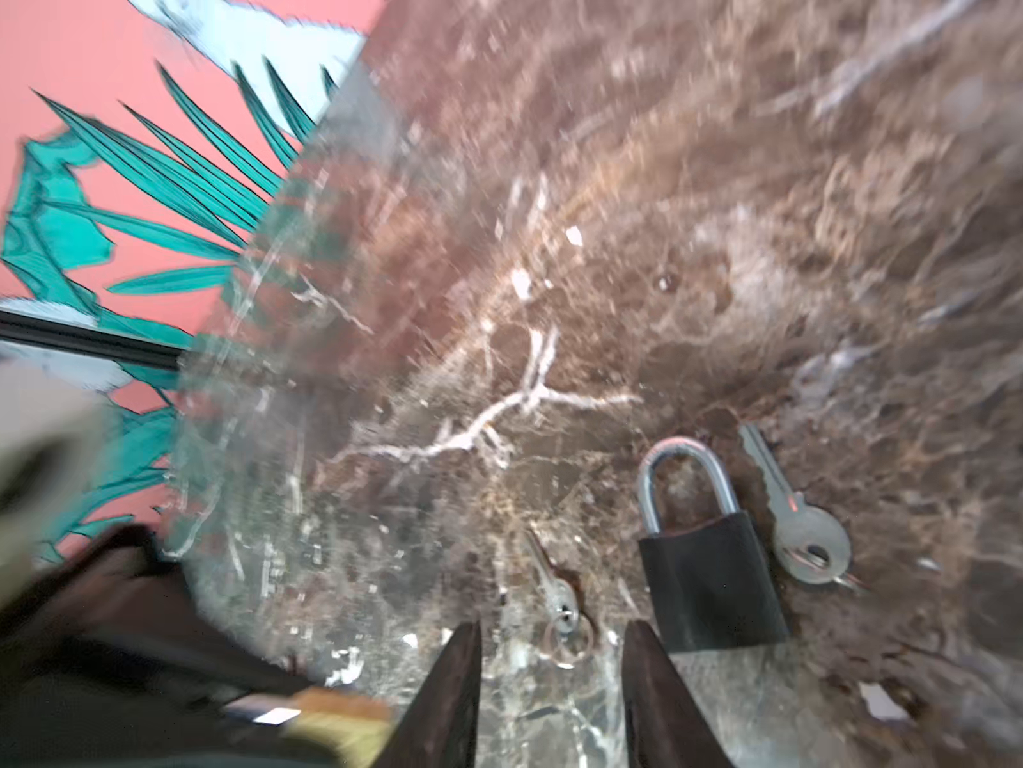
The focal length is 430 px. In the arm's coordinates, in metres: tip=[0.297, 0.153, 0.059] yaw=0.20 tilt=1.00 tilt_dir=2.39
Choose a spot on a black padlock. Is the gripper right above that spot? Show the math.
Black padlock: pixel (710, 584)
Where the gripper would land: (648, 615)
Offset right in the image ≈ 0.025 m
Offset up in the image ≈ 0.010 m
Image right, in the arm's axes = (cos(yaw), sin(yaw)) = (cos(0.20), sin(0.20)) = (0.980, 0.199)
Image up, in the arm's axes = (-sin(yaw), cos(yaw)) = (-0.199, 0.980)
Move = offset right × image right + offset up × image up = 0.025 × (0.980, 0.199) + 0.010 × (-0.199, 0.980) = (0.023, 0.015) m
Goal = tip + move = (0.297, 0.153) + (0.023, 0.015) = (0.320, 0.168) m
Length of the move = √(0.023² + 0.015²) = 0.027 m
Lined up (within 0.02 m)? 0.027 ≥ 0.02, so no
